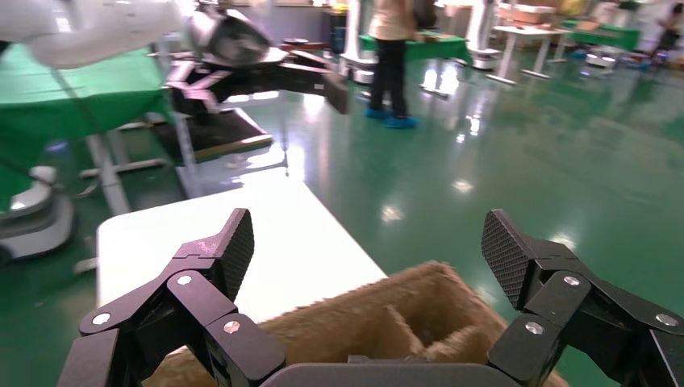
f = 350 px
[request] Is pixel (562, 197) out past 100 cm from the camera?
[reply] Yes
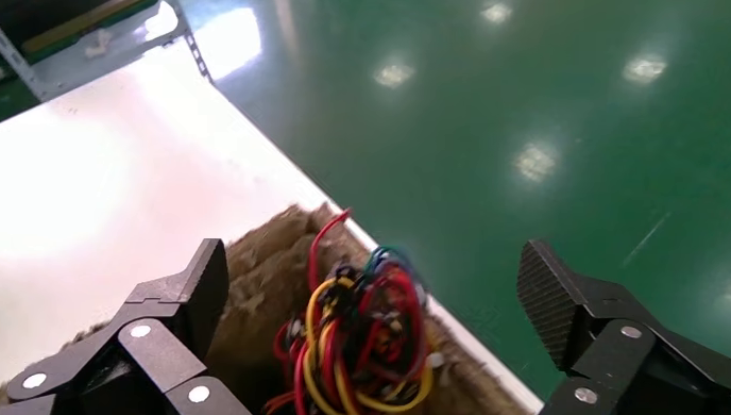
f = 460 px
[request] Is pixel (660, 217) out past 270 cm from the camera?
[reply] No
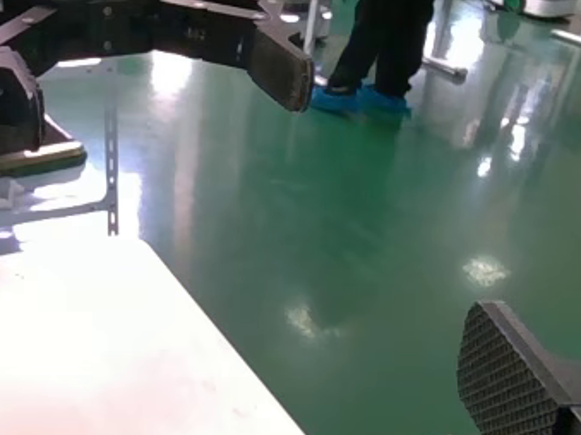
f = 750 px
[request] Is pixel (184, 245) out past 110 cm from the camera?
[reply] Yes
